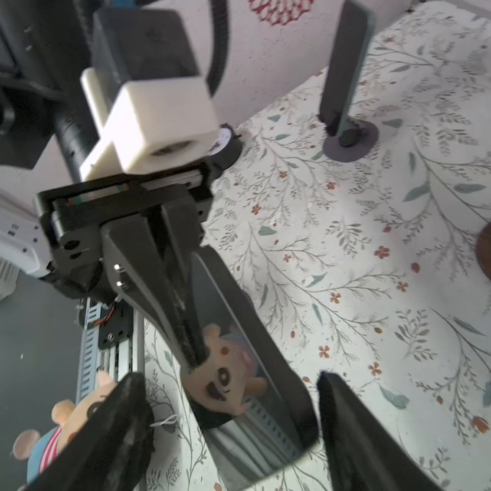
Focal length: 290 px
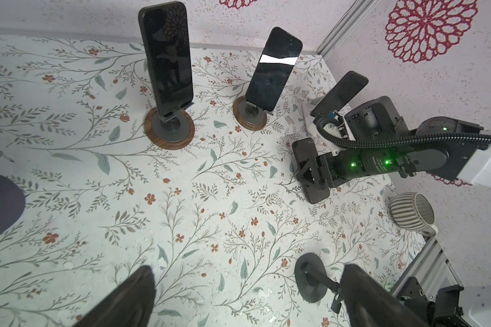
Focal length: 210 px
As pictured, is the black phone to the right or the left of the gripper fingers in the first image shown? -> right
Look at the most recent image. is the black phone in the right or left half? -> left
